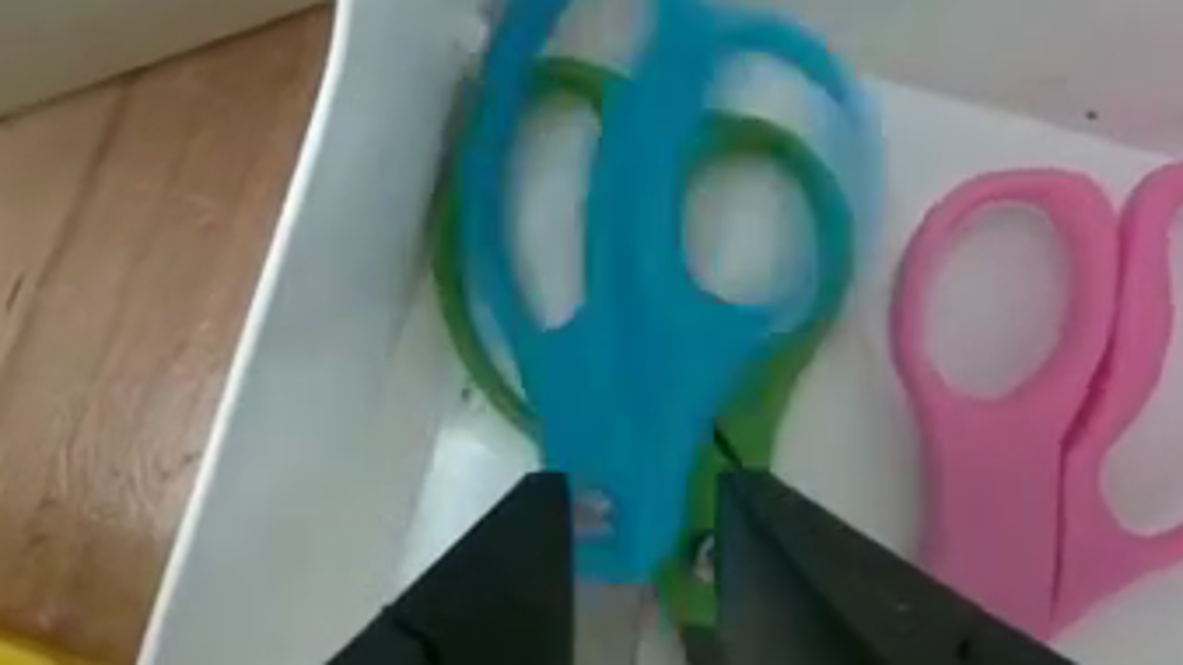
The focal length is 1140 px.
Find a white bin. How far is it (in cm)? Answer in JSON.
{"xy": [1086, 26], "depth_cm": 13.8}
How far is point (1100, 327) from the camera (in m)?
0.151
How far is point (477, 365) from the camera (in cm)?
15.4
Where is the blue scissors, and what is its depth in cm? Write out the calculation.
Position in the image: (628, 372)
Edge pixels: (459, 153), (772, 352)
Size in the image = sqrt((772 - 459)**2 + (352 - 153)**2) = 371 px
Physical size ~ 5.0 cm
Depth = focal length * physical size / size in the image = 1140 * 5.0 / 371 = 15.4 cm
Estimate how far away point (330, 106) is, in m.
0.105
